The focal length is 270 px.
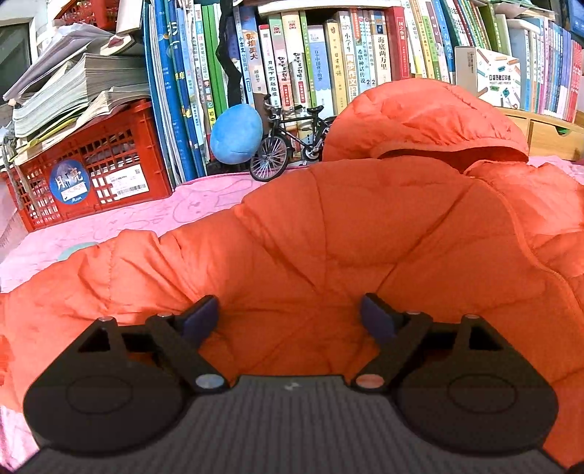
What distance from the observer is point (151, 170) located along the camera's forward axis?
32.2cm

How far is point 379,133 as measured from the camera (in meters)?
0.25

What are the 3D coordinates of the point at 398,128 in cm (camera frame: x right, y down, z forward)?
(11.0, -11.0, 25.0)

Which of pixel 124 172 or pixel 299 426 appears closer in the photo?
pixel 299 426

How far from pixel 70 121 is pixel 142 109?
0.309ft

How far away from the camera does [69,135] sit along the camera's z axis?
0.721ft

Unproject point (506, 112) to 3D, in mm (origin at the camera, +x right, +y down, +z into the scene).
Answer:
(344, -196, 300)

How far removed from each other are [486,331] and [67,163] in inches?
19.24

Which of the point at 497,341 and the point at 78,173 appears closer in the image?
the point at 497,341

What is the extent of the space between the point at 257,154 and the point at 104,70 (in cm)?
23.4

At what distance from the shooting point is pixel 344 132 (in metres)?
0.27

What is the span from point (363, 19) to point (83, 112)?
0.37 meters

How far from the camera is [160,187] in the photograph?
33.5 centimetres

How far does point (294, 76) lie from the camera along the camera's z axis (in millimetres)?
322

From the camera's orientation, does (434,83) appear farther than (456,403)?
Yes

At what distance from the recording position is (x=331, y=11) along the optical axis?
0.905ft

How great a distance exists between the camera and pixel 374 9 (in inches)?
10.39

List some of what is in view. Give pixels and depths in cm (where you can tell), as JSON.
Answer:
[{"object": "pink cloth", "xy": [164, 215], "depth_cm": 29.4}, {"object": "orange jacket", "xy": [328, 237]}]
